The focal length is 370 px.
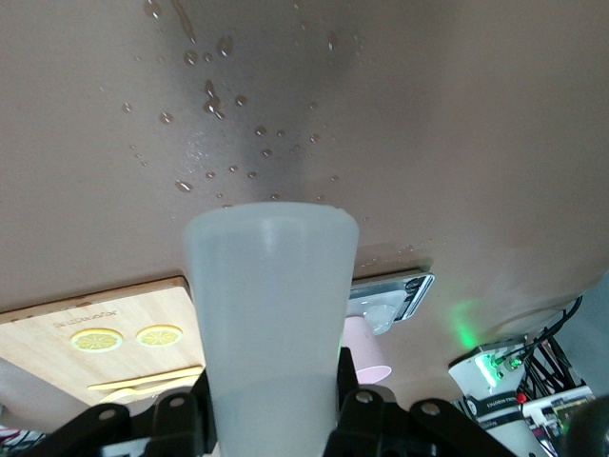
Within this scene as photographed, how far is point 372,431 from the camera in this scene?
0.095m

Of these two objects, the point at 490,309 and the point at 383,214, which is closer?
the point at 383,214

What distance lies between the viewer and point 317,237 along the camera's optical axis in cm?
11.3

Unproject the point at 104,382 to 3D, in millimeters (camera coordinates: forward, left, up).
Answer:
(569, 316, -237)

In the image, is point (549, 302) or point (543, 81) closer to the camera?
point (543, 81)

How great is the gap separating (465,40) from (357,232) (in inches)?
9.72

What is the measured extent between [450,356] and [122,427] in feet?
3.464

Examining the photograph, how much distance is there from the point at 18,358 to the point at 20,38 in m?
0.409

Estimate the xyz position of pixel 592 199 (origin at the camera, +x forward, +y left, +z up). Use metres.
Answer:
(0.539, -0.423, 0.045)

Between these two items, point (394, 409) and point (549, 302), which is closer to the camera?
point (394, 409)

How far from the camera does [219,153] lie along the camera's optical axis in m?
0.321

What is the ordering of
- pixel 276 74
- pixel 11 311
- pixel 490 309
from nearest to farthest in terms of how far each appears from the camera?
pixel 276 74 < pixel 11 311 < pixel 490 309

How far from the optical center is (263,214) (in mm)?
111

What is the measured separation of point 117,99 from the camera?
0.263 m

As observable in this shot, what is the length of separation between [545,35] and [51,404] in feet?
2.672

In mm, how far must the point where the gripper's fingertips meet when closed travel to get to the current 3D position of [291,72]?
214

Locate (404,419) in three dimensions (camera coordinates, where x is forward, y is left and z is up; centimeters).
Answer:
(11.1, -3.0, -5.7)

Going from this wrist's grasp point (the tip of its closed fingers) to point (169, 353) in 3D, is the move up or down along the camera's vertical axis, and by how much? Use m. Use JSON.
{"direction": "down", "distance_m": 0.125}

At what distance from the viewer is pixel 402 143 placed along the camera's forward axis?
0.364 meters

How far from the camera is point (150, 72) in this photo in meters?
0.255

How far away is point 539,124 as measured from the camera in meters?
0.390

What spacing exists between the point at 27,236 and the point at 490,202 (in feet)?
1.708

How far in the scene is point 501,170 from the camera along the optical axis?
43.5cm

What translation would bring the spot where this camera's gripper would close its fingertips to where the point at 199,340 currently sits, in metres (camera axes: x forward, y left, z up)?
(0.375, 0.147, -0.102)

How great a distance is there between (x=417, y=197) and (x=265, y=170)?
191mm

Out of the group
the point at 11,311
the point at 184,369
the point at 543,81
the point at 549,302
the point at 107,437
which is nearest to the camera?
the point at 107,437

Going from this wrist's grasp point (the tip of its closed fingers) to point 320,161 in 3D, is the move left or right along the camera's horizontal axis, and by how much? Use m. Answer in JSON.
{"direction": "right", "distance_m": 0.024}
